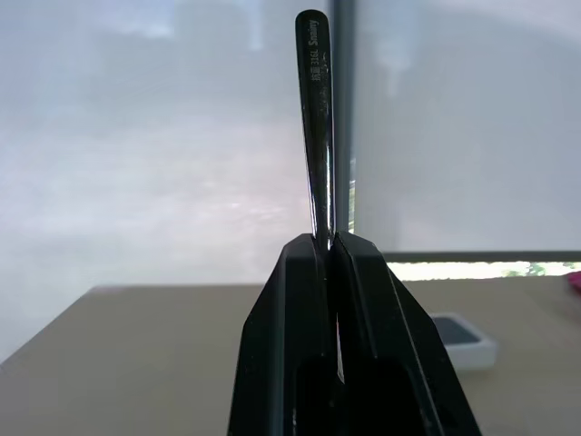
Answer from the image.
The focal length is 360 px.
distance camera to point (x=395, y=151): 83.2 centimeters
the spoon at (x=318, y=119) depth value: 9.2 centimeters
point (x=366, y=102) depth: 80.8 centimeters
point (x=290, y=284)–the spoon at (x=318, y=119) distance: 4.5 centimeters
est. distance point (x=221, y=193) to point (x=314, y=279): 77.4 centimeters
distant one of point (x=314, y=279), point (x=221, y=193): point (x=221, y=193)
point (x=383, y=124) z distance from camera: 82.0 centimeters
